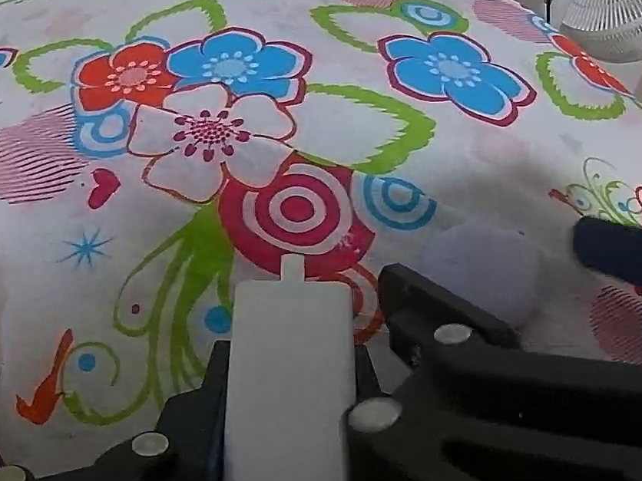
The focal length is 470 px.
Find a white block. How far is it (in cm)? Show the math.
Pixel: (289, 381)
Edge pixels: (228, 379), (356, 386)
Size in the image = √((356 − 228)² + (386 − 379)²) = 128 px
True size ≈ 2.4 cm
Depth = focal length × true size ÷ size in the image = 470 × 2.4 ÷ 128 = 8.8 cm
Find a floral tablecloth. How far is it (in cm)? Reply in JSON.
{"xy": [434, 174], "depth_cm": 17.5}
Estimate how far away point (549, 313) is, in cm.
13.7
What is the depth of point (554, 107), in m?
0.208
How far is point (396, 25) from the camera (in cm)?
24.9
